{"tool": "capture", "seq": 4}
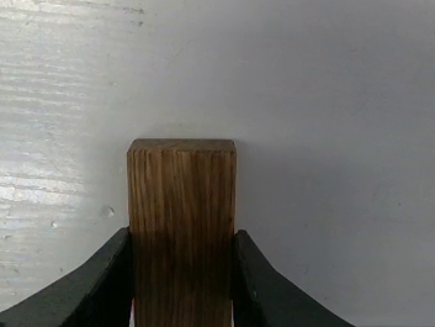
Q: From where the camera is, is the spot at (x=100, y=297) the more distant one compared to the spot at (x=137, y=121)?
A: Nope.
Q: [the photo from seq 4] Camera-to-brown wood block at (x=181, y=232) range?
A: 13.5 centimeters.
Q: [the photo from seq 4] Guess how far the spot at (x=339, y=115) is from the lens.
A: 14.6 centimeters.
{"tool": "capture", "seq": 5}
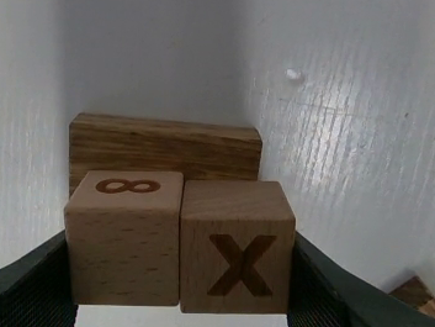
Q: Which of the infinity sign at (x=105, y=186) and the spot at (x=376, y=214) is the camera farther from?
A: The spot at (x=376, y=214).
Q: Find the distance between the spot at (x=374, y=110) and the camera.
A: 16.1 centimeters.
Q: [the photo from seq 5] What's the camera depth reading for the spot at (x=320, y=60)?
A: 15.5 centimeters.
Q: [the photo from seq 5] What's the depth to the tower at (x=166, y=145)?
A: 14.7 centimeters.
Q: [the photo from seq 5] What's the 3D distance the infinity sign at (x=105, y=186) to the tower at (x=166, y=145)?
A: 2.4 centimeters.
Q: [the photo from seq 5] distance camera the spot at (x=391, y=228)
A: 17.7 centimeters.
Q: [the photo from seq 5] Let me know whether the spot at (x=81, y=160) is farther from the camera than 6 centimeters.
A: Yep.
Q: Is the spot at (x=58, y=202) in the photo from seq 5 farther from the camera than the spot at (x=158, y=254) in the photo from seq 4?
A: Yep.
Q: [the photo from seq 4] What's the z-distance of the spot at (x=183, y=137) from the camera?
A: 14.3 centimeters.
